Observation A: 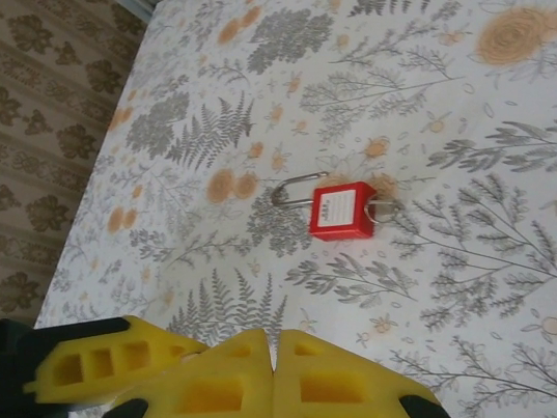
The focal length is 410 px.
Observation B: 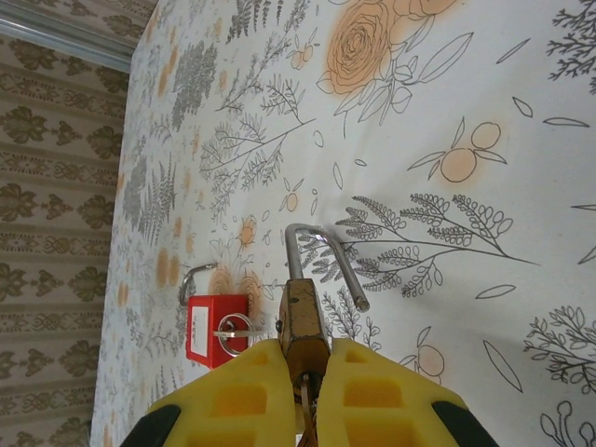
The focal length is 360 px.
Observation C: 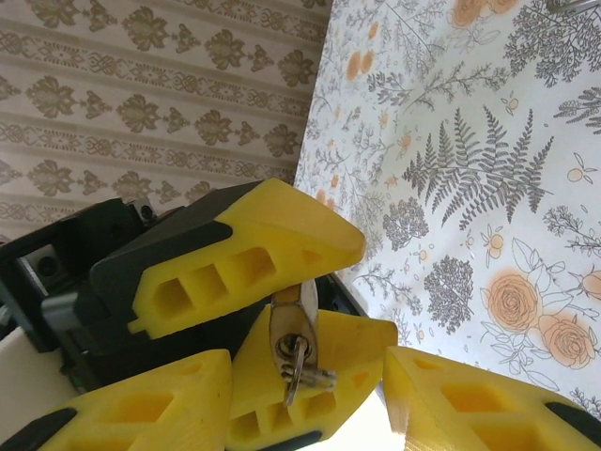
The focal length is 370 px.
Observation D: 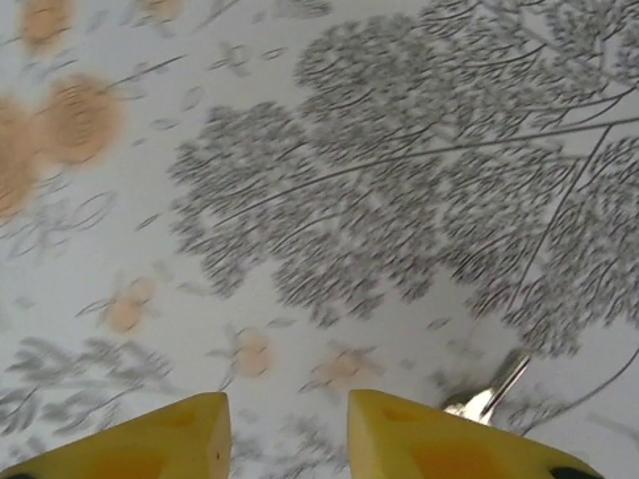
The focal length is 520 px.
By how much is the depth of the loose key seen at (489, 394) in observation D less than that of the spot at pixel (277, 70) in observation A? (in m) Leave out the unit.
0.298
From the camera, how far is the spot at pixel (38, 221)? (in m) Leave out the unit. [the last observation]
0.176
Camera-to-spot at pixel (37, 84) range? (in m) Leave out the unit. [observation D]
0.171
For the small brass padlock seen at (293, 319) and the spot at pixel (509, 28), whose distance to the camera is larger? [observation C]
spot at pixel (509, 28)
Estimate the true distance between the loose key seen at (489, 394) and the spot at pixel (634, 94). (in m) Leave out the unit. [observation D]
0.085
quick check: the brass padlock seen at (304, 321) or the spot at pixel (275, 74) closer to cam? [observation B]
brass padlock seen at (304, 321)
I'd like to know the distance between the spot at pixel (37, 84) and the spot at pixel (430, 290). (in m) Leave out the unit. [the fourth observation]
0.149
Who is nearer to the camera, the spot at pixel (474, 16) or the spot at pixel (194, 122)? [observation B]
spot at pixel (474, 16)
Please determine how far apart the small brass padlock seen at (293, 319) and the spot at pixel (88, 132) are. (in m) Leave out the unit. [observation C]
0.695
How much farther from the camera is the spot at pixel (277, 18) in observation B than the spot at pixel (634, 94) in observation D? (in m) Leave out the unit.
0.088
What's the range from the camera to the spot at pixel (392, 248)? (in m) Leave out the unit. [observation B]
0.127
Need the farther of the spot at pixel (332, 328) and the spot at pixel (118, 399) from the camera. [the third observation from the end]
spot at pixel (118, 399)
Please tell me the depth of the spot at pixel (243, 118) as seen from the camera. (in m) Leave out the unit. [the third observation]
0.715
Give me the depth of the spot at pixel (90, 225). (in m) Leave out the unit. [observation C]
0.119
